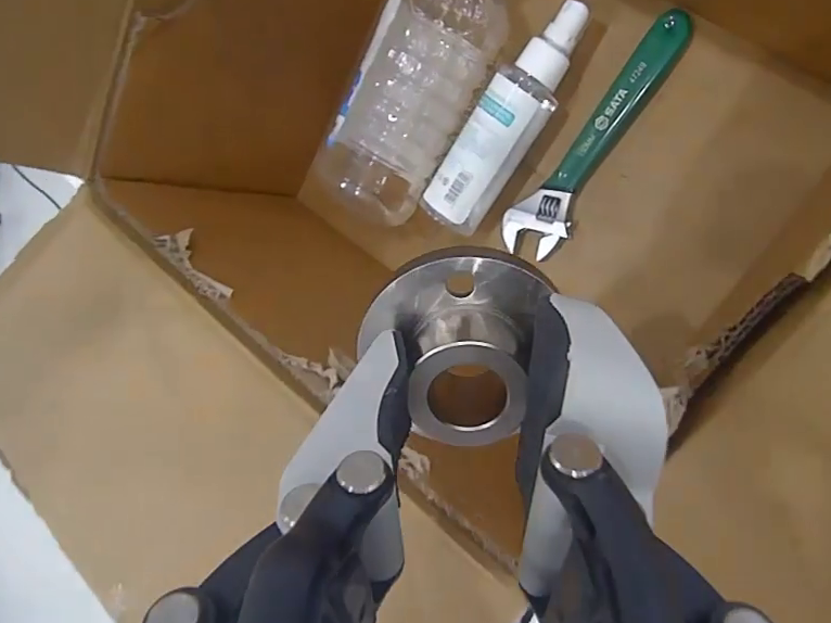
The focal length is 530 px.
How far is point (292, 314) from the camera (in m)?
0.260
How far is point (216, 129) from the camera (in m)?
0.291
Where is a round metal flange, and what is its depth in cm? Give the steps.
Position in the image: (461, 309)
Edges: (426, 437), (470, 247)
Size in pixels = √((470 − 426)² + (437 − 247)²) = 195 px
Real size ≈ 4.9 cm
Distance from the camera = focal length × real size ÷ size in pixels = 530 × 4.9 ÷ 195 = 13.3 cm
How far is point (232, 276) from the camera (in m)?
0.262
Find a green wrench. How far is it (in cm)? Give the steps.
Position in the image: (663, 42)
Edges: (532, 230), (692, 25)
Size in pixels = √((692 − 532)² + (230 − 25)²) = 260 px
Real size ≈ 13.4 cm
Distance from the camera = focal length × real size ÷ size in pixels = 530 × 13.4 ÷ 260 = 27.3 cm
